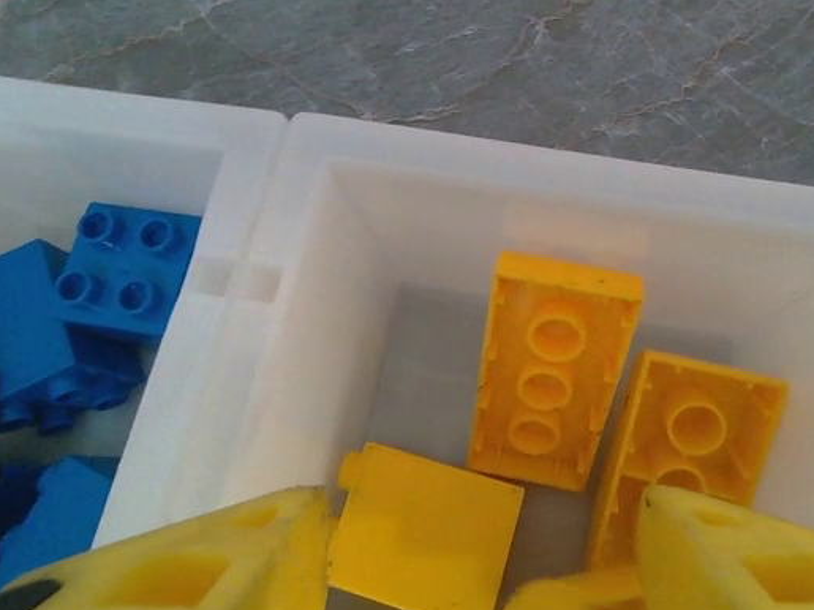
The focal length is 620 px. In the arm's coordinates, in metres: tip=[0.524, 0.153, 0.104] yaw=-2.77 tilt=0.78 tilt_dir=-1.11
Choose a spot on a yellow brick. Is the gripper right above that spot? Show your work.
Yellow brick: at (422, 538)
Going straight down, the gripper lands at: (503, 507)
Gap right in the picture ≈ -0.017 m
Gap up in the picture ≈ -0.006 m
Picture right, in the arm's axes = (cos(yaw), sin(yaw)) = (cos(-2.77), sin(-2.77)) = (-0.932, -0.363)
Picture up, in the arm's axes = (-sin(yaw), cos(yaw)) = (0.363, -0.932)
Move = gap right * picture right + gap up * picture up = -0.017 * (-0.932, -0.363) + (-0.006) * (0.363, -0.932) = (0.014, 0.012) m
New position = tip + move = (0.524, 0.153) + (0.014, 0.012) = (0.538, 0.165) m
Length of the move = sqrt(0.014^2 + 0.012^2) = 0.018 m
Lined up (within 0.02 m)? 0.018 < 0.02, so yes
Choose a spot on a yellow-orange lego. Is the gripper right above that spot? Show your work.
Yellow-orange lego: at (563, 320)
Going straight down, the gripper lands at: (503, 507)
Gap right in the picture ≈ 0.015 m
Gap up in the picture ≈ 0.038 m
Picture right, in the arm's axes = (cos(yaw), sin(yaw)) = (cos(-2.77), sin(-2.77)) = (-0.932, -0.363)
Picture up, in the arm's axes = (-sin(yaw), cos(yaw)) = (0.363, -0.932)
Move = gap right * picture right + gap up * picture up = 0.015 * (-0.932, -0.363) + 0.038 * (0.363, -0.932) = (0.000, -0.041) m
New position = tip + move = (0.524, 0.153) + (0.000, -0.041) = (0.524, 0.112) m
Length of the move = sqrt(0.000^2 + (-0.041)^2) = 0.041 m
Lined up (within 0.02 m)? 0.041 >= 0.02, so no
